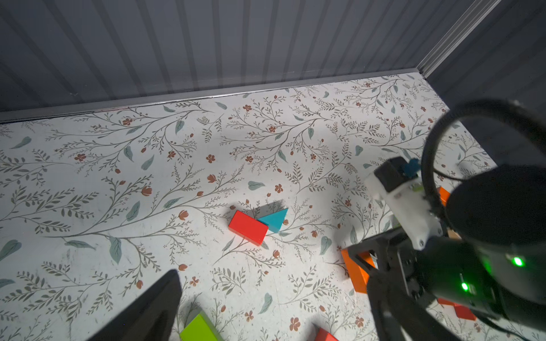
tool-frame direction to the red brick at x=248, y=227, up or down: down
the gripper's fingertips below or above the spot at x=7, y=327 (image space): above
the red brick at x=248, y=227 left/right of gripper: left
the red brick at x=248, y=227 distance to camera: 30.1 centimetres
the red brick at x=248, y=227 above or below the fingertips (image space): above
